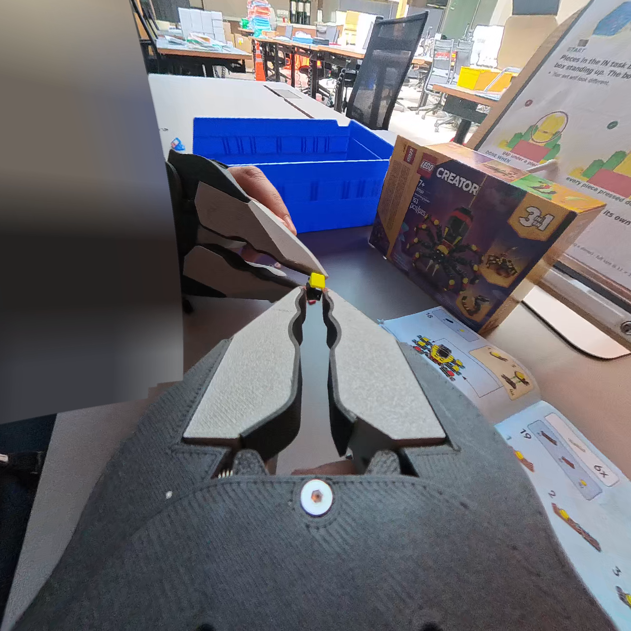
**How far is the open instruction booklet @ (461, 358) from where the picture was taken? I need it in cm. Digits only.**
24.9

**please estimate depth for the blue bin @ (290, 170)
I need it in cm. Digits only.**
32.0

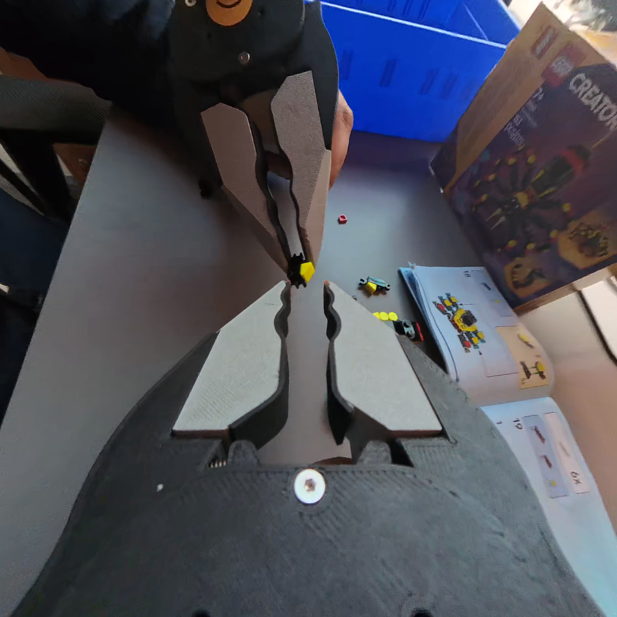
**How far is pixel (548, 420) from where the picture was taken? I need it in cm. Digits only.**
20.7

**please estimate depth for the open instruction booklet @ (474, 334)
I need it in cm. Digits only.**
21.4

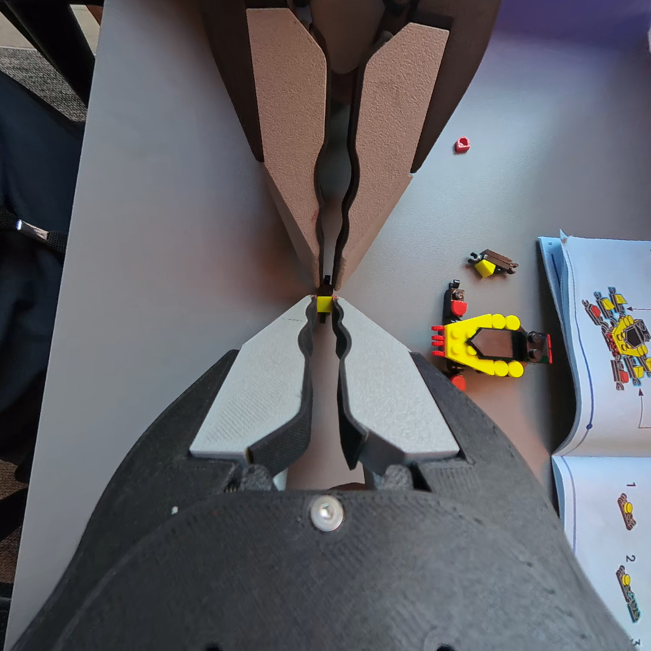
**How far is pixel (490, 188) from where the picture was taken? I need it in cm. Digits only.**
17.0

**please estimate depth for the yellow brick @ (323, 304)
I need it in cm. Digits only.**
14.8

